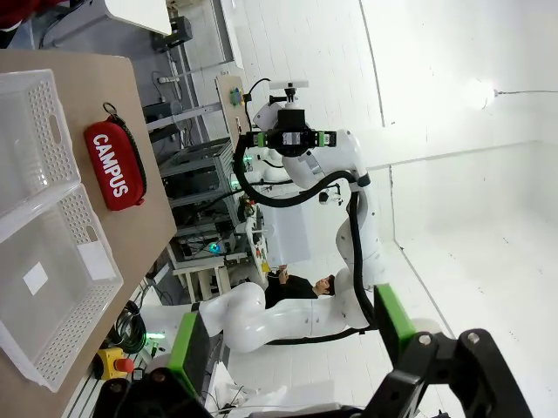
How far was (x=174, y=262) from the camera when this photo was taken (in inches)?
110.53

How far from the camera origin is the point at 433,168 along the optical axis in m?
4.096

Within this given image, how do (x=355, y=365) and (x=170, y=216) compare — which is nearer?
(x=170, y=216)

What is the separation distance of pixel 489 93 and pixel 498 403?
3341 mm

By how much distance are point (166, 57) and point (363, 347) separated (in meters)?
3.943

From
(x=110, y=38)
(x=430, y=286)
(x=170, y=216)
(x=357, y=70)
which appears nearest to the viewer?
(x=170, y=216)

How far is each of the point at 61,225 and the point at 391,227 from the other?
178.32 inches

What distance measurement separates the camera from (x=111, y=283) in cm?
54.7

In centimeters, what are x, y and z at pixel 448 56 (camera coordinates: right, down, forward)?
(226.6, -211.5, 346.8)

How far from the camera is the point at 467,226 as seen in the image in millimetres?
4239

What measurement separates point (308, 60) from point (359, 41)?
723mm

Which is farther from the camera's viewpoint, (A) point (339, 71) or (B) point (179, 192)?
(A) point (339, 71)

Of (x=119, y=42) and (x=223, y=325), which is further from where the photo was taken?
(x=119, y=42)

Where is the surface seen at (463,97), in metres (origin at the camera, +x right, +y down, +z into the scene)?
(2.524, -1.589, 3.650)

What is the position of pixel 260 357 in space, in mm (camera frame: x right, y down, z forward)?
(-199, 1462, 2985)

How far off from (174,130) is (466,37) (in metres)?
3.914

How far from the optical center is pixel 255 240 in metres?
2.642

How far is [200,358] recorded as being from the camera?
0.123m

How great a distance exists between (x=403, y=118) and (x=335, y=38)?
4.538ft

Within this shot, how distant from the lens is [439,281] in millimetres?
3400

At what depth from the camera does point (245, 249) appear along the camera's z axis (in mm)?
2791

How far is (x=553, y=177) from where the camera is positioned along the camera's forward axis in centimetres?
345.1

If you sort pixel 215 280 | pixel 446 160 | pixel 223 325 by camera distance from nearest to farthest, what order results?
1. pixel 223 325
2. pixel 215 280
3. pixel 446 160
